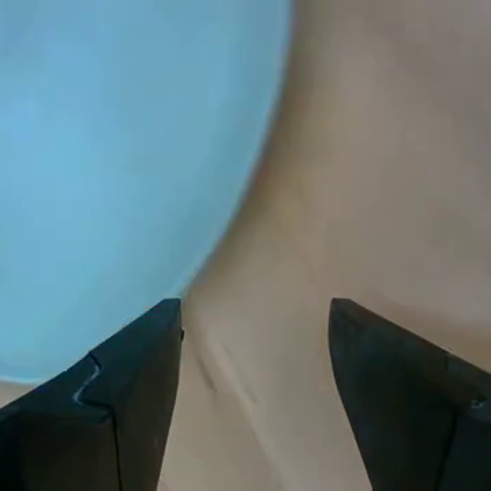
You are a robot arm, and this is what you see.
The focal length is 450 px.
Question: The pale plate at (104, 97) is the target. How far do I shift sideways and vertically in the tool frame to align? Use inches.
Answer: 2.8 inches to the left and 1.8 inches up.

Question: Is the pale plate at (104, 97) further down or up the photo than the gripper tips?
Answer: Up.

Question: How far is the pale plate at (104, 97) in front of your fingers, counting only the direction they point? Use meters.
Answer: 0.128 meters.

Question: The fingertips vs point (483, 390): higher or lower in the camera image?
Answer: Higher.

